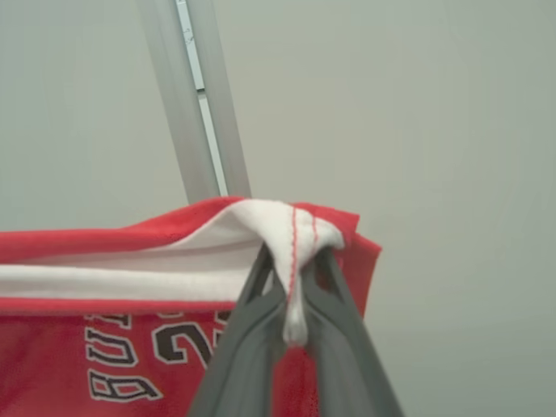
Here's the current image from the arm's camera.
| the surface at (451, 44) / the surface at (449, 86) distance | 3.3cm |
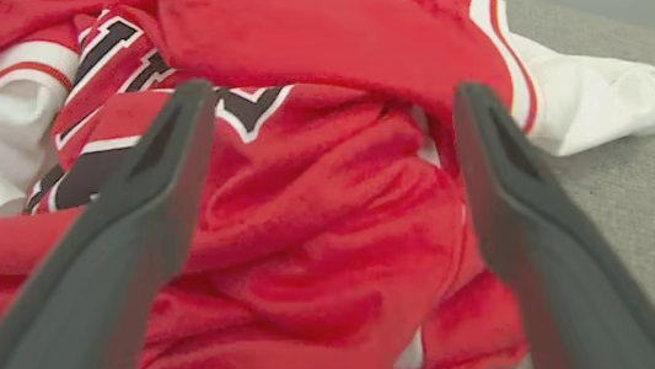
| the surface at (309, 365) / the surface at (20, 154) distance | 12.4cm |
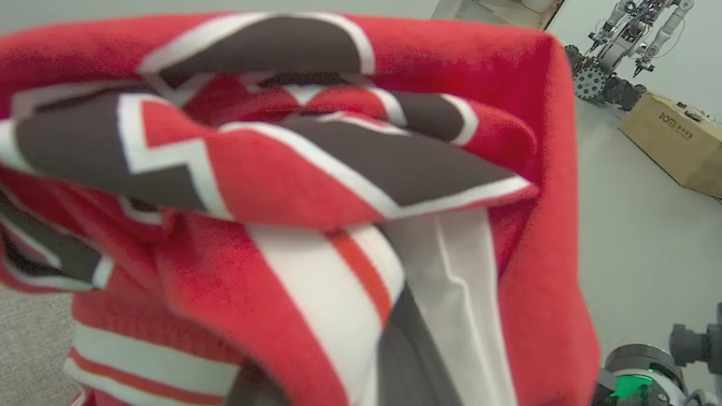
| the brown cardboard box at (684, 149) / the surface at (697, 42) distance | 93.9cm |
